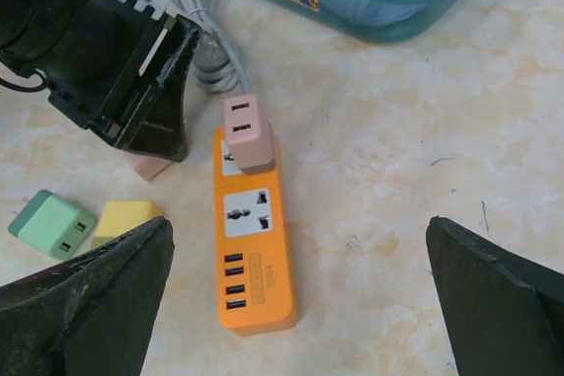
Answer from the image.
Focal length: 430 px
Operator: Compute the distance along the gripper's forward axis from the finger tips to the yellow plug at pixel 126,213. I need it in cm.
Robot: The yellow plug at pixel 126,213: 9.9 centimeters.
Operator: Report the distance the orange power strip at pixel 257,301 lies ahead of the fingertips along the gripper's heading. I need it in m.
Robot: 0.030 meters forward.
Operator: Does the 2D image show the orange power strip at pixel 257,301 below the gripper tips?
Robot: Yes.
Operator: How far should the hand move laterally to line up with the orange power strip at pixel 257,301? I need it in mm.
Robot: 33 millimeters to the left, approximately.
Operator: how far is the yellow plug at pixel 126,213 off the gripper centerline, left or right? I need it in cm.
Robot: From here, 13.6 centimeters to the left.
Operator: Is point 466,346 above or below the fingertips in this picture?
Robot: Point 466,346 appears below the fingertips in the picture.
